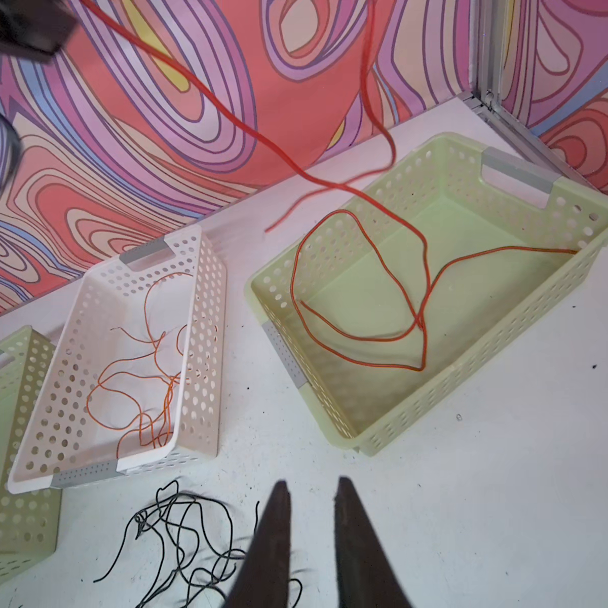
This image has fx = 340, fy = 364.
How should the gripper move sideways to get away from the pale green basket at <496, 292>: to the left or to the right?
Left.
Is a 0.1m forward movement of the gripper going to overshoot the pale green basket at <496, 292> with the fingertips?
Nope.
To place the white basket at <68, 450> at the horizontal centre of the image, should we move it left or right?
Right.
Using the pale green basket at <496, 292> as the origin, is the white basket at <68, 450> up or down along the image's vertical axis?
Down.
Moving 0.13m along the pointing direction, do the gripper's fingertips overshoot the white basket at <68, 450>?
Nope.
